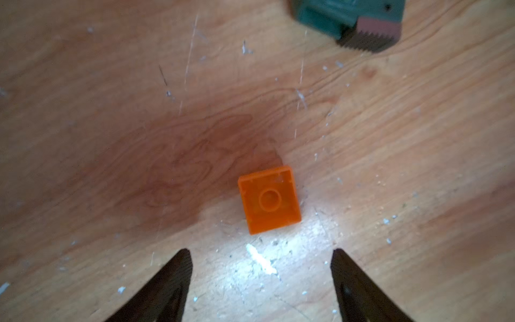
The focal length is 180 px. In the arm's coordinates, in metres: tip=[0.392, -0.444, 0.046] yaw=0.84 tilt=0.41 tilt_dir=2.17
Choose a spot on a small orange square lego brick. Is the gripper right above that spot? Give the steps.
Small orange square lego brick: pixel (269, 199)
Going straight down, the gripper lands at: (256, 234)
Offset right in the image ≈ 0.007 m
Offset up in the image ≈ 0.027 m
Image right, in the arm's axes = (cos(yaw), sin(yaw)) = (cos(0.84), sin(0.84)) = (0.667, 0.745)
Image up, in the arm's axes = (-sin(yaw), cos(yaw)) = (-0.745, 0.667)
Move = offset right × image right + offset up × image up = 0.007 × (0.667, 0.745) + 0.027 × (-0.745, 0.667) = (-0.015, 0.023) m
Target = tip + move = (0.392, -0.444) + (-0.015, 0.023) = (0.377, -0.421) m
Length of the move = √((-0.015)² + 0.023²) = 0.027 m
Lined up (within 0.02 m)? 0.027 ≥ 0.02, so no
